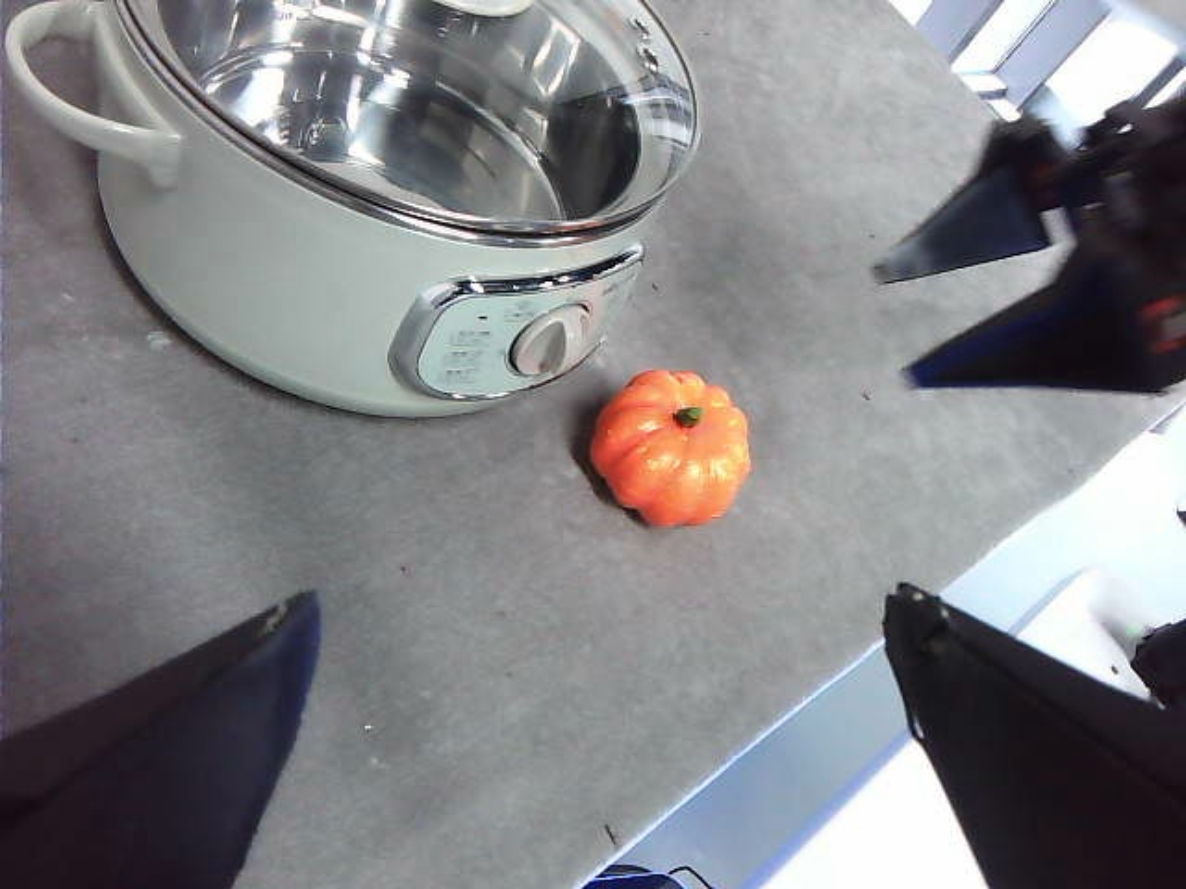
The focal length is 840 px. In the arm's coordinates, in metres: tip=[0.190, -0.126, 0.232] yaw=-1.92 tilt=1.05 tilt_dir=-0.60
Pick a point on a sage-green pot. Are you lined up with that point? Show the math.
Sage-green pot: at (243, 278)
Where the gripper would land if lowered vertically: (360, 878)
Error right in the image ≈ -0.090 m
Error up in the image ≈ 0.192 m
Image right, in the arm's axes = (cos(yaw), sin(yaw)) = (cos(-1.92), sin(-1.92)) = (-0.342, -0.940)
Image up, in the arm's axes = (-sin(yaw), cos(yaw)) = (0.940, -0.342)
Move = error right · image right + error up · image up = -0.090 · (-0.342, -0.940) + 0.192 · (0.940, -0.342) = (0.211, 0.019) m
Target = tip + move = (0.190, -0.126) + (0.211, 0.019) = (0.401, -0.107) m
Length of the move = √(0.211² + 0.019²) = 0.212 m
Lined up (within 0.02 m)? 0.212 ≥ 0.02, so no
